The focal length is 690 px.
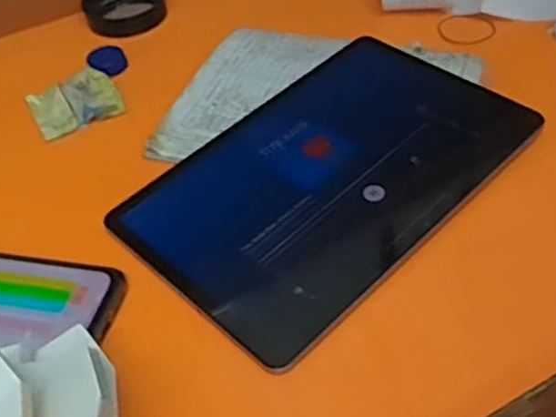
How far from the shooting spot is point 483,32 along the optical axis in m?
0.550

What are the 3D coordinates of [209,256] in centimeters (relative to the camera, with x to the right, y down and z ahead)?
(-4.0, 2.8, 40.6)

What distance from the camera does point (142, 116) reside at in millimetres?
518

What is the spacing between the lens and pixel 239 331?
372 mm

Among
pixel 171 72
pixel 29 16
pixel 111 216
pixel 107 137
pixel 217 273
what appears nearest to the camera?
pixel 217 273

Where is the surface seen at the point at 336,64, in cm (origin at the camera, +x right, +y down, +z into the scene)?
(4.5, -11.0, 52.4)

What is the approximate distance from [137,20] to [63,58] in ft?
0.261

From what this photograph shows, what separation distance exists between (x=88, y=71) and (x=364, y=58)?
0.220 metres

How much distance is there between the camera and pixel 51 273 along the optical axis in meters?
0.414

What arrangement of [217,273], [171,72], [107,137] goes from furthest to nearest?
[171,72], [107,137], [217,273]

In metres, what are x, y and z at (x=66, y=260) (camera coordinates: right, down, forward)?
(-0.126, 0.031, 0.419)

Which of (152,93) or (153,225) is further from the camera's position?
(152,93)

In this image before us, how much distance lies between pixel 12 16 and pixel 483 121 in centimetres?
44.8

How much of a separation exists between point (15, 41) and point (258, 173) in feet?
0.989

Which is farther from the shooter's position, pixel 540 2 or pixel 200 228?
pixel 540 2

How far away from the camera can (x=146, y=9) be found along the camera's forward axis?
0.634 m

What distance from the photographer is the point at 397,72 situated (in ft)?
1.655

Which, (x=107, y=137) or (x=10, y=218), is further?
(x=107, y=137)

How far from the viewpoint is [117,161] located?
484 millimetres

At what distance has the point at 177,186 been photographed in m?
0.454

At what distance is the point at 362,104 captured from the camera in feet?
1.593

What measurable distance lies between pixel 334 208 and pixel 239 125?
112 mm

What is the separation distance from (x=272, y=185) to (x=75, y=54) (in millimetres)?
258
